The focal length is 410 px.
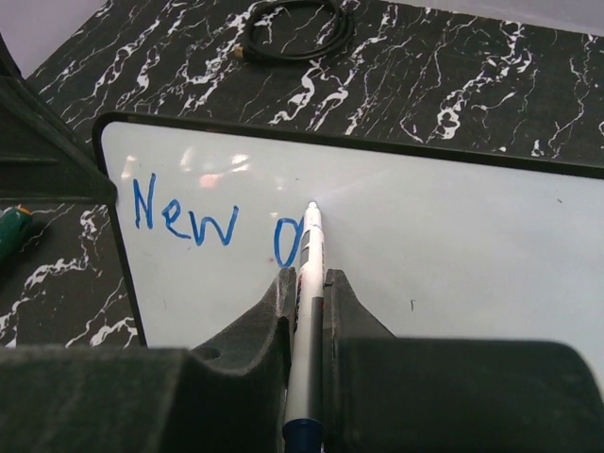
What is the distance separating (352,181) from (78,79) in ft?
1.74

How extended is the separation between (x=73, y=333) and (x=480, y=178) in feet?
1.24

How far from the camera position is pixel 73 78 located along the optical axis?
1.897ft

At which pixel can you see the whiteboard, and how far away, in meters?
[500, 255], 0.186 meters

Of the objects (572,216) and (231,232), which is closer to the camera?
(572,216)

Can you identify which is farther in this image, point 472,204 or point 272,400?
point 472,204

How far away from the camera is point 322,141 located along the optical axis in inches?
7.52

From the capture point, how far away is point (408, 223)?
0.19 m

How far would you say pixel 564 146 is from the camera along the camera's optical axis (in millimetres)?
378

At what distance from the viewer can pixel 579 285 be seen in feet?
0.59

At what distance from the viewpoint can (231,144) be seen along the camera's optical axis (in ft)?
0.69

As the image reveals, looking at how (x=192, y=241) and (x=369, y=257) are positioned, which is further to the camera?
(x=192, y=241)

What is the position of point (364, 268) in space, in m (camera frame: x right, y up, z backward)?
(0.034, -0.022, -0.214)

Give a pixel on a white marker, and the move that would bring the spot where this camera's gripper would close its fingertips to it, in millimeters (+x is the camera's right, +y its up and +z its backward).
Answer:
(313,249), offset (1, 10, -13)

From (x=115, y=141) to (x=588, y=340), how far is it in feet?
0.88

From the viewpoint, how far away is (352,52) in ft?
1.64

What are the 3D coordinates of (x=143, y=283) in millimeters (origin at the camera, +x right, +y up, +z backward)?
(-103, -38, -277)

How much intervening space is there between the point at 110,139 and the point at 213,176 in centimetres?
6.5

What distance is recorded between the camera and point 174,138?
0.722 feet
